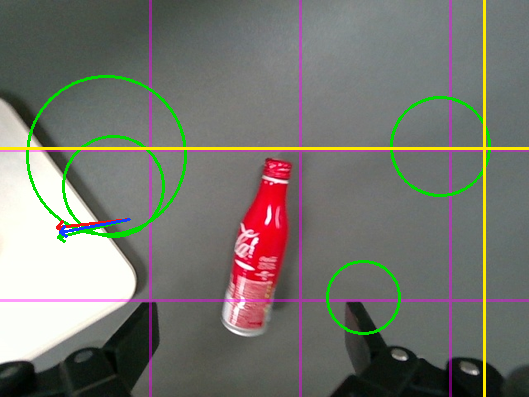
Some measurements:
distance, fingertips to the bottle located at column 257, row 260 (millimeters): 146
